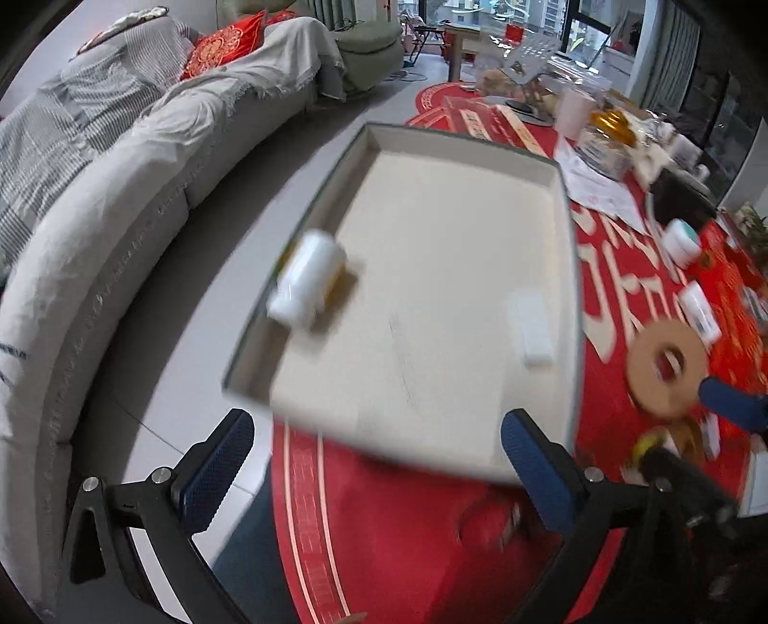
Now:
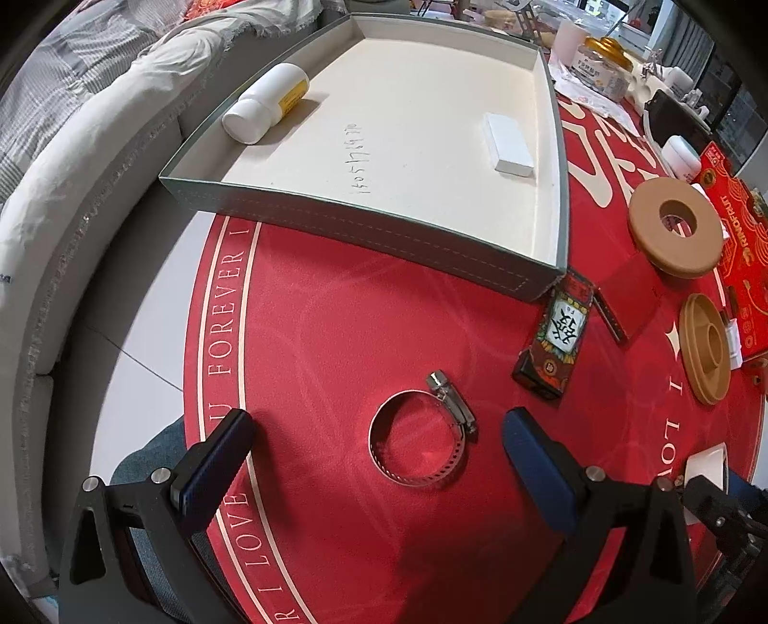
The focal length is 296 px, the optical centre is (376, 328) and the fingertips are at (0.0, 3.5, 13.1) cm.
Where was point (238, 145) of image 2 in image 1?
[283, 330]
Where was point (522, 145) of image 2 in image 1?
[545, 330]
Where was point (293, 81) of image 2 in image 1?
[331, 267]
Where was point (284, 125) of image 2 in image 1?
[328, 309]
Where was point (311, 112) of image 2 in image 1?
[352, 290]
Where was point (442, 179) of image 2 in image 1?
[479, 386]
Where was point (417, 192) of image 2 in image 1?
[459, 406]
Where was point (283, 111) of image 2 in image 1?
[325, 298]
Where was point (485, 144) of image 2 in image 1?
[514, 335]
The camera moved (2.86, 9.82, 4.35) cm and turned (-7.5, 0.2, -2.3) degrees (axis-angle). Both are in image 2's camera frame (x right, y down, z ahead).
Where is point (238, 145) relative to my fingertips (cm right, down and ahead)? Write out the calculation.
Same point in image 1: (283, 330)
Lens distortion: too large to triangulate
Estimated depth: about 15.7 cm
Right of the camera: about -9.5 cm
Down from the camera: about -12.5 cm
From the fingertips = (right, down, depth) - fingertips = (-9.5, -12.5, 15.7) - (0.0, 3.5, 13.1) = (-9.5, -16.0, 2.6) cm
Between the fingers? no
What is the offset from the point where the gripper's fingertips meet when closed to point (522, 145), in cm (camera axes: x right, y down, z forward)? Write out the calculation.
Same point in image 1: (545, 330)
Lens distortion: too large to triangulate
Estimated depth: about 13.9 cm
Right of the camera: about 8.9 cm
Down from the camera: about -11.2 cm
From the fingertips = (right, down, depth) - fingertips = (8.9, -11.2, 13.9) - (0.0, 3.5, 13.1) = (8.9, -14.7, 0.8) cm
Between the fingers? no
